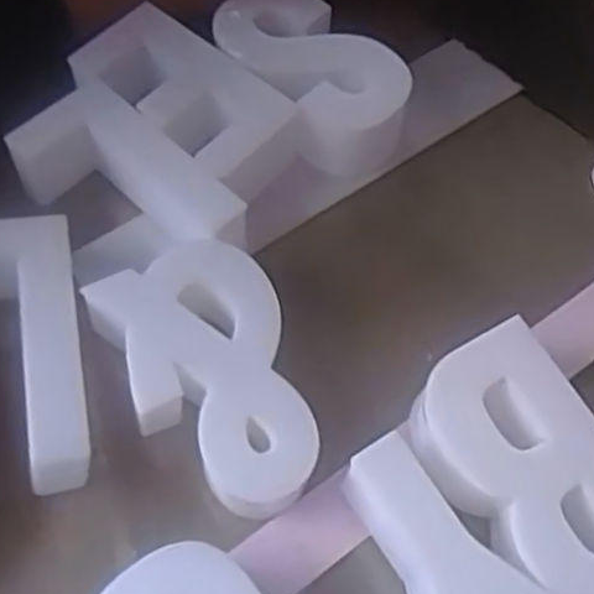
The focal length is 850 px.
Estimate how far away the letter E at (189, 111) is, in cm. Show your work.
Endpoints: (102, 32), (288, 166)
Actual size ≈ 11.8 cm
Size in the image = sqrt((288 - 102)^2 + (166 - 32)^2) = 229 px
Distance from the camera = focal length * actual size / size in the image = 850 * 11.8 / 229 = 43.8 cm
